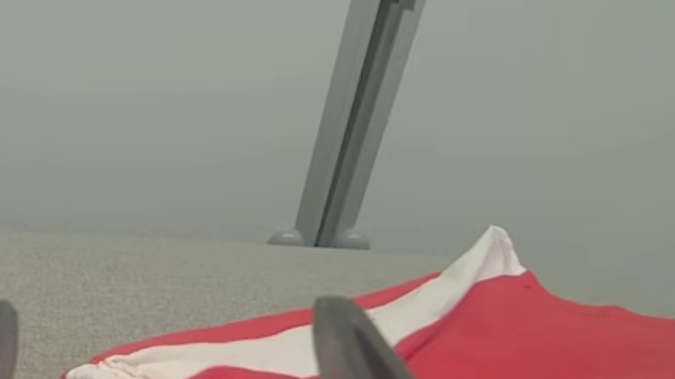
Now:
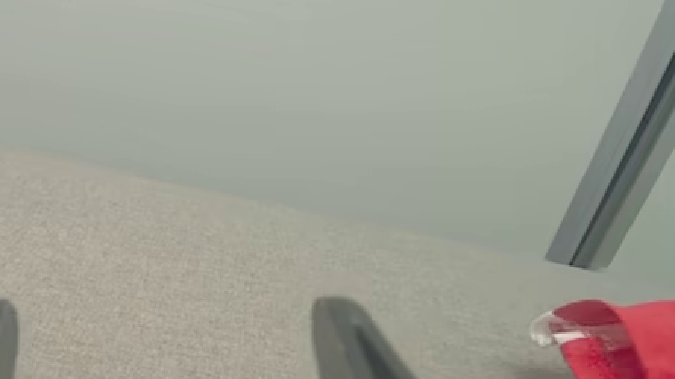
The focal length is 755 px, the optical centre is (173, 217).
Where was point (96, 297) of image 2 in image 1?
out of view
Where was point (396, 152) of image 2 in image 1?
[127, 146]
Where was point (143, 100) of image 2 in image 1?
out of view
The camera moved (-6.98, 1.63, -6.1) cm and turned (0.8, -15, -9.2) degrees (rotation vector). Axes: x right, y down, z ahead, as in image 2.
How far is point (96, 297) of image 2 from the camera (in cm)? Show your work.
In image 1: out of view, so can't triangulate
Depth: about 33.7 cm
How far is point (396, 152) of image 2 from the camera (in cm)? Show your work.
In image 1: (127, 146)
Lens distortion: small
Corrected for the turn = (127, 146) rotated by (-0.8, 15, 9.2) degrees = (337, 165)
Disparity in x = 337 - 396 = -59 px
Pixels from centre = 337 - 173 = 164 px
Depth = (focal length * move right - pixels from centre * move ahead) / disparity = (755 * (-6.98) - 164 * (-6.1)) / (-59) = (-5269.9 - (-1000.4)) / (-59) = -4269.5 / (-59) = 72.4 cm
